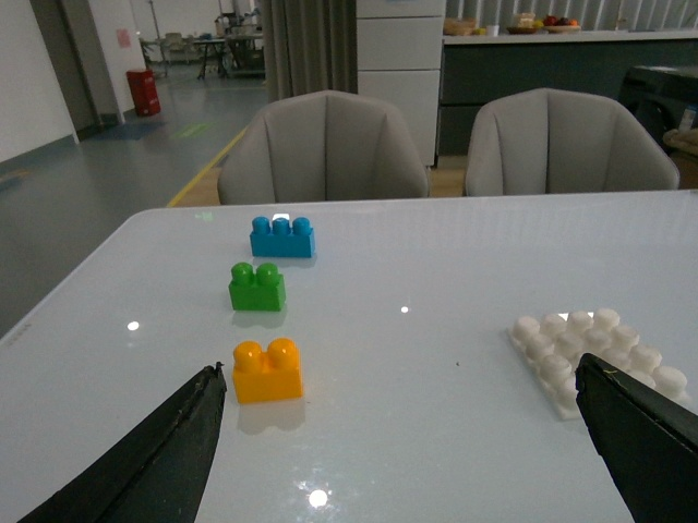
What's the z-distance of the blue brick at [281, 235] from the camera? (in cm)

66.0

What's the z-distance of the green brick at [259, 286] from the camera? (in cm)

53.4

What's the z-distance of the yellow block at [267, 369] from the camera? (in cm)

40.6

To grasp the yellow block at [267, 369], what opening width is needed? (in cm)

6.4

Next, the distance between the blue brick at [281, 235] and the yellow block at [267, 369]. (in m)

0.293

